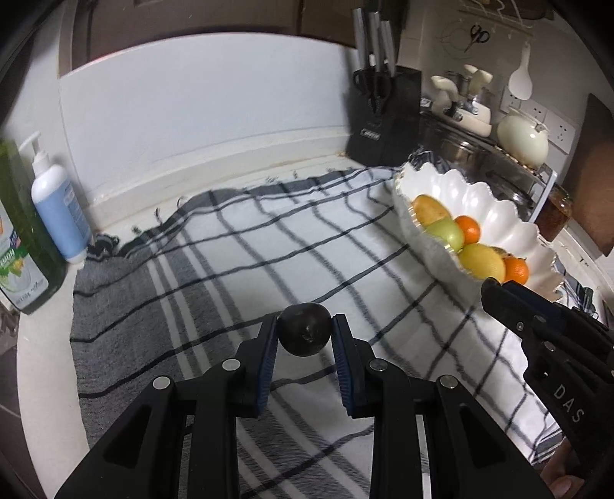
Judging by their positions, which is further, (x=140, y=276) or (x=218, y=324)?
(x=140, y=276)

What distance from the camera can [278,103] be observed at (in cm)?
34.0

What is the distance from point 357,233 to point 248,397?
0.822 ft

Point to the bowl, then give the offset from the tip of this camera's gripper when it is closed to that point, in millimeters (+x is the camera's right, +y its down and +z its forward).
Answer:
(472, 204), offset (294, -134, 198)

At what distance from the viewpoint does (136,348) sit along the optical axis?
15.8cm

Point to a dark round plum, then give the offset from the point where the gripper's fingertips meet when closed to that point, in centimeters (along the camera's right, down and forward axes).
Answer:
(304, 334), offset (0.0, 0.0, -2.2)

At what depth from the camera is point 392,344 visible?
187 millimetres

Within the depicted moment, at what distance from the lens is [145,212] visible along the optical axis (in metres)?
0.292

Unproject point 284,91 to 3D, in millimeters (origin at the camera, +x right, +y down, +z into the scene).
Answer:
(-34, -291, 330)

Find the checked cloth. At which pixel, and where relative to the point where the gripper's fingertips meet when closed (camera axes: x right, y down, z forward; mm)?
[269,246], offset (-39, -51, 128)

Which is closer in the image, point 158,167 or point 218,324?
point 218,324

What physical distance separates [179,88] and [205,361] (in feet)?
1.113

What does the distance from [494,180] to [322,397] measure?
0.624 meters

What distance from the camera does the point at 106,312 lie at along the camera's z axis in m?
0.172

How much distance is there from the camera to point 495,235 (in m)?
0.304

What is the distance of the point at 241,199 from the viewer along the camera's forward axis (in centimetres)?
30.8

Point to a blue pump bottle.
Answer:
(58, 207)

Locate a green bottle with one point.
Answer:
(19,238)

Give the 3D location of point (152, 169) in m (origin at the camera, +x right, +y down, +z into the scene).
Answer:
(-0.226, -0.136, 0.281)

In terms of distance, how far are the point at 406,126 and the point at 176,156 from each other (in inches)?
16.77

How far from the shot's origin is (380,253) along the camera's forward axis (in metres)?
0.266

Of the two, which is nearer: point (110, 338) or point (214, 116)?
point (110, 338)
